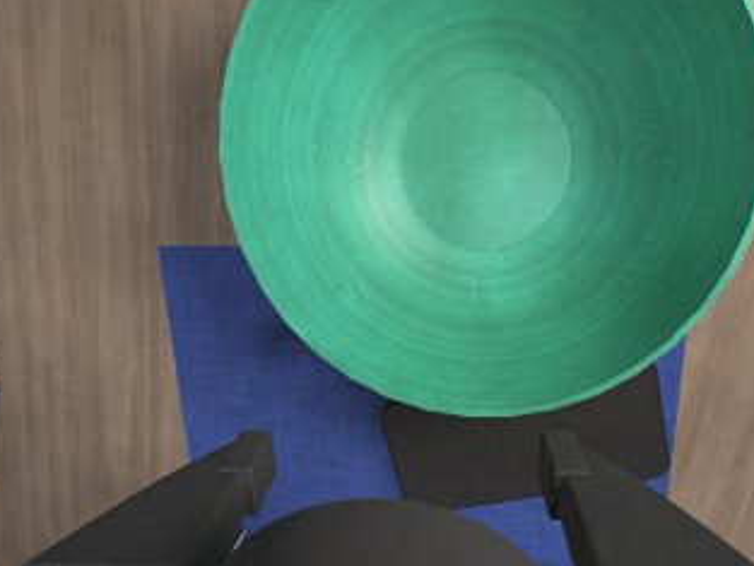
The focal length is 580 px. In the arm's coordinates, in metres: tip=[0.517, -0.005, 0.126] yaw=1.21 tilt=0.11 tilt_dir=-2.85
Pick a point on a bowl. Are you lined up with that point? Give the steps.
Bowl: at (497, 133)
Going straight down, the gripper lands at: (441, 323)
Gap right in the picture ≈ 0.024 m
Gap up in the picture ≈ 0.086 m
Picture right, in the arm's axes = (cos(yaw), sin(yaw)) = (cos(1.21), sin(1.21)) = (0.353, 0.936)
Picture up, in the arm's axes = (-sin(yaw), cos(yaw)) = (-0.936, 0.353)
Move = gap right * picture right + gap up * picture up = 0.024 * (0.353, 0.936) + 0.086 * (-0.936, 0.353) = (-0.072, 0.053) m
Target = tip + move = (0.517, -0.005) + (-0.072, 0.053) = (0.445, 0.048) m
Length of the move = sqrt((-0.072)^2 + 0.053^2) = 0.089 m
Lined up (within 0.02 m)? 0.089 >= 0.02, so no
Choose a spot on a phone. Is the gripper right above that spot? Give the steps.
Phone: at (509, 446)
Going straight down, the gripper lands at: (441, 323)
Gap right in the picture ≈ 0.036 m
Gap up in the picture ≈ -0.072 m
Picture right, in the arm's axes = (cos(yaw), sin(yaw)) = (cos(1.21), sin(1.21)) = (0.353, 0.936)
Picture up, in the arm's axes = (-sin(yaw), cos(yaw)) = (-0.936, 0.353)
Move = gap right * picture right + gap up * picture up = 0.036 * (0.353, 0.936) + (-0.072) * (-0.936, 0.353) = (0.080, 0.008) m
Target = tip + move = (0.517, -0.005) + (0.080, 0.008) = (0.597, 0.003) m
Length of the move = sqrt(0.080^2 + 0.008^2) = 0.080 m
Lined up (within 0.02 m)? 0.080 >= 0.02, so no
